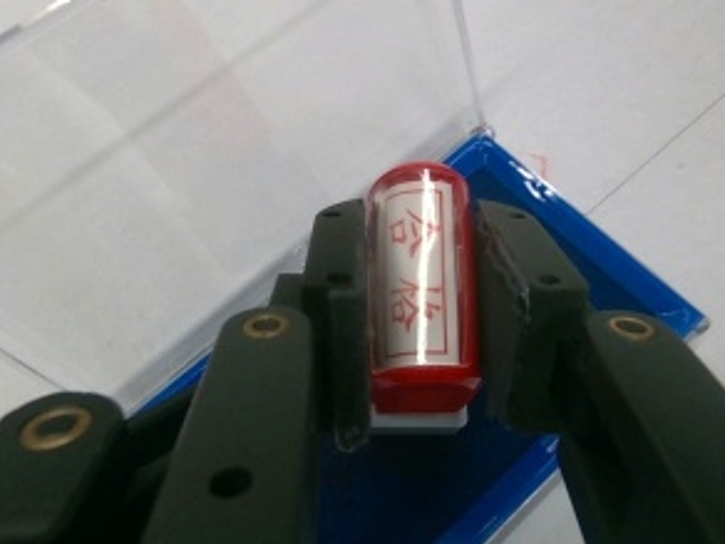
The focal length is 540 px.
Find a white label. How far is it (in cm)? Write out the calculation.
Pixel: (423, 291)
Edges: (417, 185), (417, 366)
Span in pixels = 366 − 185 = 181 px
Real span ≈ 3.6 cm
Distance from the camera = focal length × real span ÷ span in pixels = 540 × 3.6 ÷ 181 = 10.7 cm
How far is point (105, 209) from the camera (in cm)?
18.4
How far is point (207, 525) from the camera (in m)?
0.049
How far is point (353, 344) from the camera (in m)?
0.085
